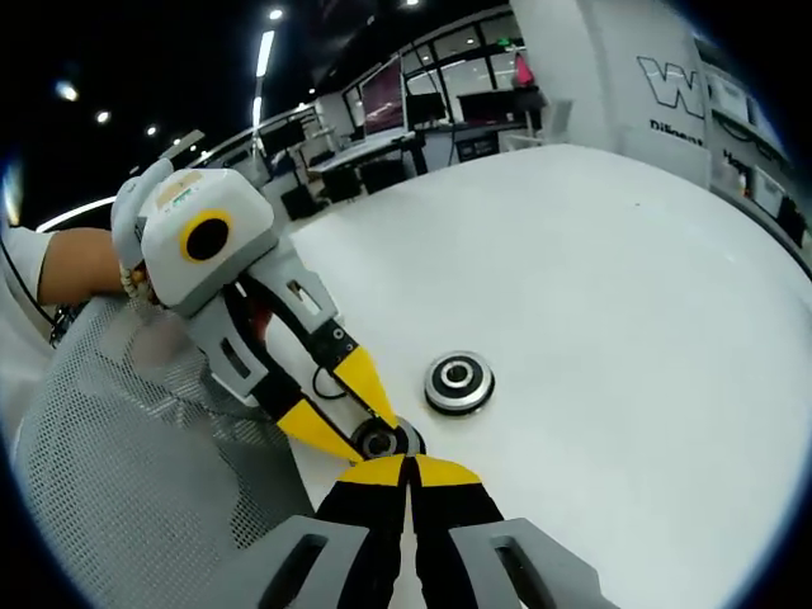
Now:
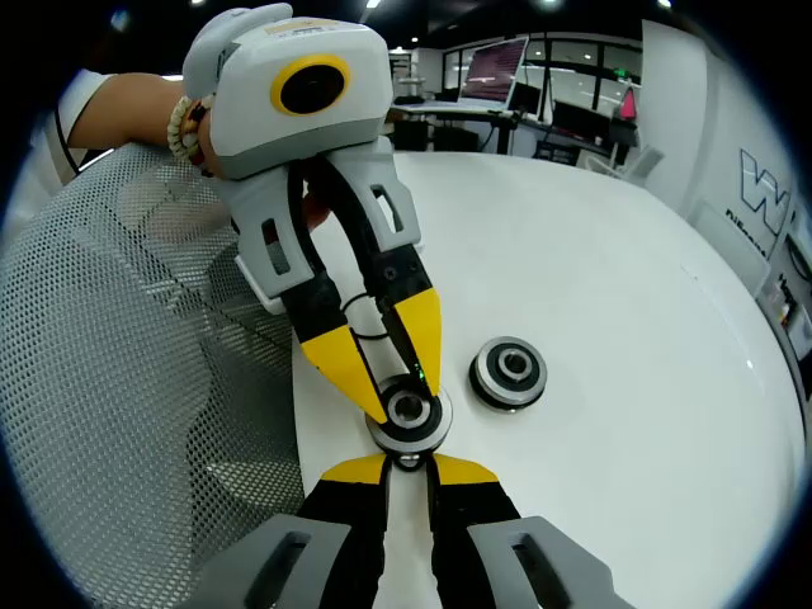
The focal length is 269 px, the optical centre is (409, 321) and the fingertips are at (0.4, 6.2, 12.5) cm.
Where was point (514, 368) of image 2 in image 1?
[457, 378]
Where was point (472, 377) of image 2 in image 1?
[428, 399]
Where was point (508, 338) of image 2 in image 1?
[445, 354]
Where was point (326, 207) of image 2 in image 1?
[263, 308]
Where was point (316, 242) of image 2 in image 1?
[268, 340]
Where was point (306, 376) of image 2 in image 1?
[297, 446]
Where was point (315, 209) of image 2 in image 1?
[260, 311]
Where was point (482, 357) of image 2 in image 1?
[428, 380]
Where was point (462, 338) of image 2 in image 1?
[408, 369]
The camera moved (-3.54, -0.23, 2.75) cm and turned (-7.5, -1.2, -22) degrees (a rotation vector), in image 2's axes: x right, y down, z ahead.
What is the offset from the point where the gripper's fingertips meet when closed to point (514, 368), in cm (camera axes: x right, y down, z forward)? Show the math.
Same point in image 1: (457, 378)
Lens distortion: too large to triangulate
Depth by eye ≈ 13.5 cm
Right of the camera ≈ 5.6 cm
Down from the camera ≈ 2.5 cm
From the fingertips = (right, down, depth) - fingertips = (5.6, 2.5, 13.5) - (0.4, 6.2, 12.5) = (5.2, -3.7, 1.0) cm
Between the fingers? no
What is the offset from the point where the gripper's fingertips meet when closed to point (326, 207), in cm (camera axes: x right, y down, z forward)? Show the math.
Same point in image 1: (263, 308)
Lens distortion: too large to triangulate
Depth by eye ≈ 13.1 cm
Right of the camera ≈ -4.5 cm
Down from the camera ≈ -6.1 cm
From the fingertips = (right, down, depth) - fingertips = (-4.5, -6.1, 13.1) - (0.4, 6.2, 12.5) = (-4.9, -12.3, 0.6) cm
Between the fingers? no
